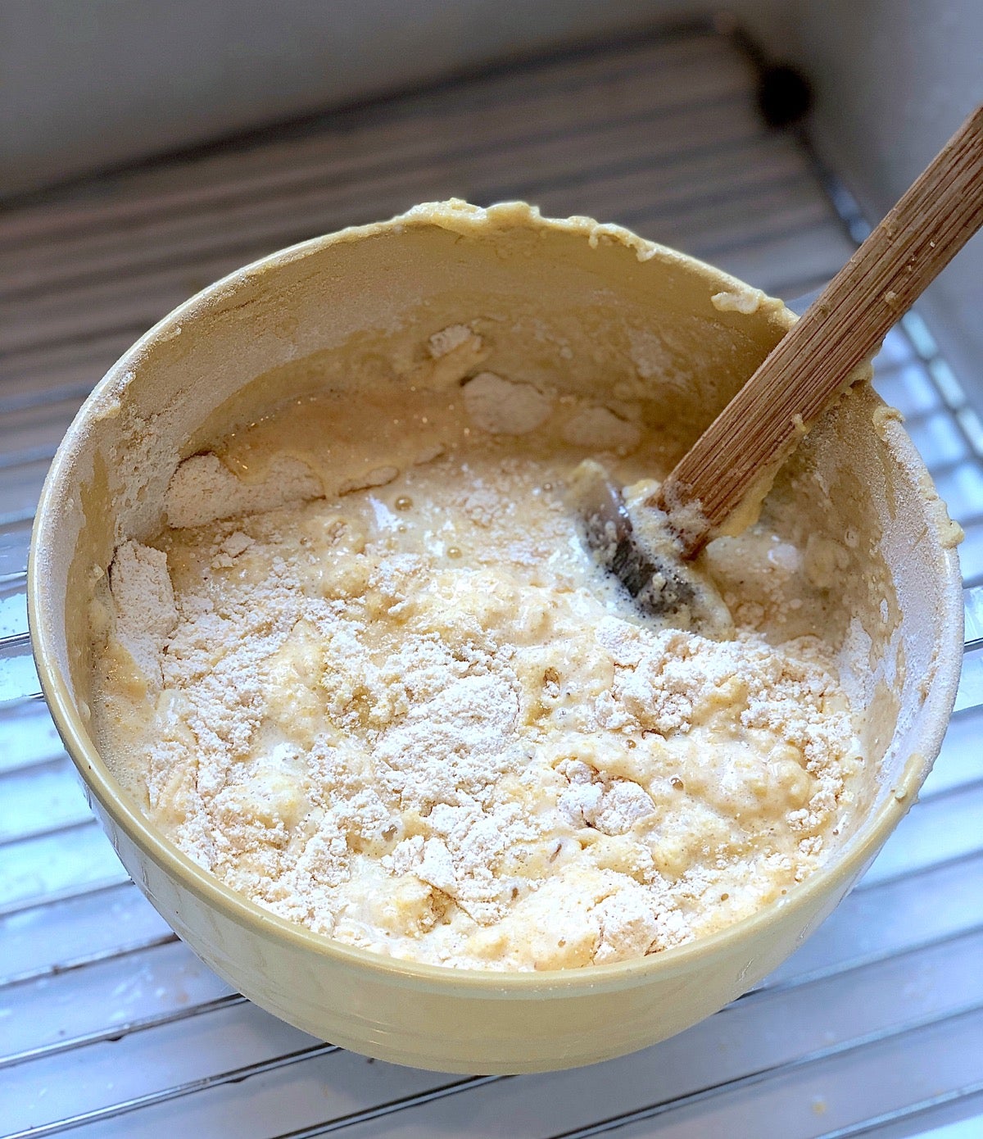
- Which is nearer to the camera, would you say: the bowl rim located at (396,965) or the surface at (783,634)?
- the bowl rim located at (396,965)
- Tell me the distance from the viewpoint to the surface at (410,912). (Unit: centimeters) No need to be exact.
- 43 cm
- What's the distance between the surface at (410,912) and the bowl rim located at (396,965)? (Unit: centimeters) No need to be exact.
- 5 cm
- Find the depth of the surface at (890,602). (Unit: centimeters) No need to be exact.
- 47 cm
